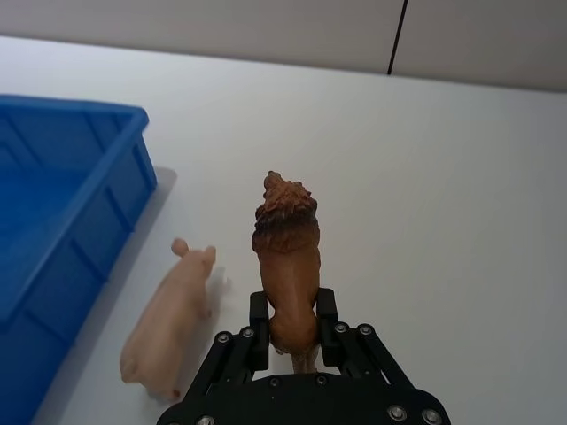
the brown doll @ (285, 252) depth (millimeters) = 165
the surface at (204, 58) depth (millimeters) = 479
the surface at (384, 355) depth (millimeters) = 132
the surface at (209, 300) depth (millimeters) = 242
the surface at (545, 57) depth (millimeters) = 407
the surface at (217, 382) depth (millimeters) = 123
